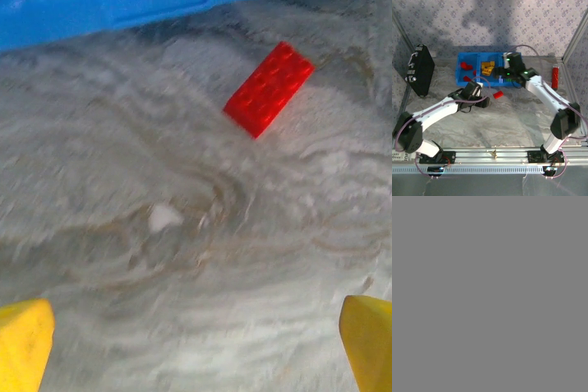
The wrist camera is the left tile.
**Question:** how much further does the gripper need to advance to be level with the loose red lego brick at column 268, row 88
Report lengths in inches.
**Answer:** roughly 6.3 inches

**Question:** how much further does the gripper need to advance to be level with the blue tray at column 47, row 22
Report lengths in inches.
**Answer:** roughly 5.3 inches

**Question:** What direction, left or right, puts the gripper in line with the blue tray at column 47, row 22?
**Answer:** left

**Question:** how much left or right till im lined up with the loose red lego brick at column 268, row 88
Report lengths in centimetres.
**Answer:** right: 5.0 centimetres

